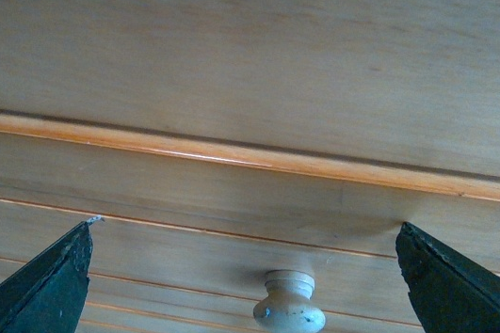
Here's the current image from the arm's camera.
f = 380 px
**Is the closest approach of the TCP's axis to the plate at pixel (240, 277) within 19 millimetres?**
no plate in this image

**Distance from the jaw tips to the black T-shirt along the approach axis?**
no black T-shirt visible

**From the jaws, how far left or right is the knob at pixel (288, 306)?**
right by 20 millimetres

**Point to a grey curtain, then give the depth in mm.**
not in this picture

